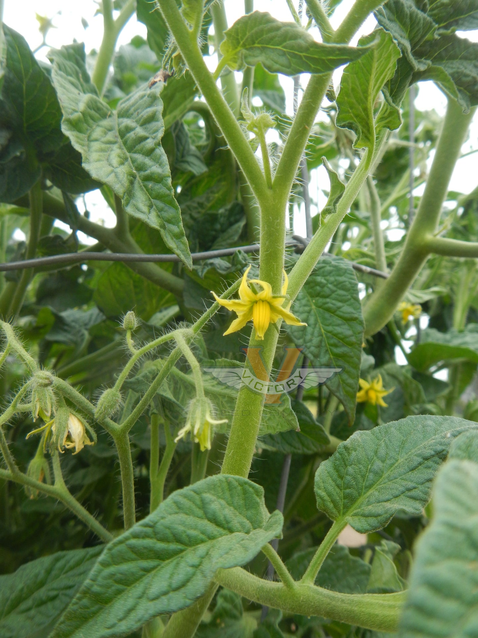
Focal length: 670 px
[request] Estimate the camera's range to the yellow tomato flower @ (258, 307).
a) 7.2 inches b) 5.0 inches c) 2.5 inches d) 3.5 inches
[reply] a) 7.2 inches
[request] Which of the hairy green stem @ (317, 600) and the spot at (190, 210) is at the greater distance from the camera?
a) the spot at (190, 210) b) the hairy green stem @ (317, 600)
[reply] a) the spot at (190, 210)
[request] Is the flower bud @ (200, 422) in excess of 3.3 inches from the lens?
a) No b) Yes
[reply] b) Yes
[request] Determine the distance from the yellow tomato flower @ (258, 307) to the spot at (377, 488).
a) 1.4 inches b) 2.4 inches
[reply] b) 2.4 inches
